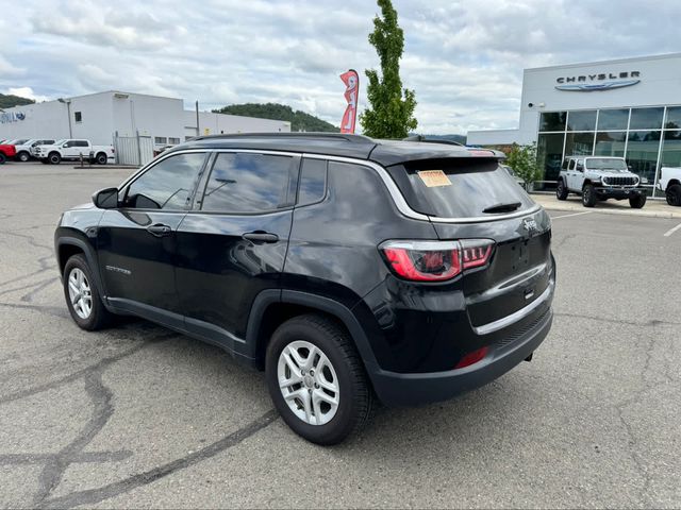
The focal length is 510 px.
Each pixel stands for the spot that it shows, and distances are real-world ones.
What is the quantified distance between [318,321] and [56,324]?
3.34 meters

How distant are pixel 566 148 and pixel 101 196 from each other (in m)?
24.3

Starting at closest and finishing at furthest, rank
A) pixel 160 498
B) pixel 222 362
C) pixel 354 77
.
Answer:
pixel 160 498
pixel 222 362
pixel 354 77

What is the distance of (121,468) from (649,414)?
10.5 feet

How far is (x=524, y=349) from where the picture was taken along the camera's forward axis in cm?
300

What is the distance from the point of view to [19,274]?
6.81m

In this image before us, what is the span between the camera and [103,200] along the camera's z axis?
417 centimetres

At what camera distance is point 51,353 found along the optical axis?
13.9 feet

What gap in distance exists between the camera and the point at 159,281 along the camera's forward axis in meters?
3.74

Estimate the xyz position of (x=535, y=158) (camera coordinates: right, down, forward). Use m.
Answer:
(8.95, -4.41, 23.55)

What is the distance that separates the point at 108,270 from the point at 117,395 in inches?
45.4

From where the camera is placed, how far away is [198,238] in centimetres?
337

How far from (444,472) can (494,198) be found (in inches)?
61.9

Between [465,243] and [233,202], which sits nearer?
[465,243]

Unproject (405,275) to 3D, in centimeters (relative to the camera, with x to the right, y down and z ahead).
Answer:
(32, 10, 251)

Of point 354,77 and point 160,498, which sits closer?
point 160,498

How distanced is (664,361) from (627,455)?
166cm

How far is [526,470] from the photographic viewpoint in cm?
274

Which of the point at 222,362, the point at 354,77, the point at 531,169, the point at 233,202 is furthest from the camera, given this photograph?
the point at 531,169

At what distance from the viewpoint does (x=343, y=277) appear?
104 inches

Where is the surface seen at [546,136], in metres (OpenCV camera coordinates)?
(9.99, -5.75, 24.92)

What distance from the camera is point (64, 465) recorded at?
108 inches

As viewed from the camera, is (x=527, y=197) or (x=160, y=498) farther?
(x=527, y=197)
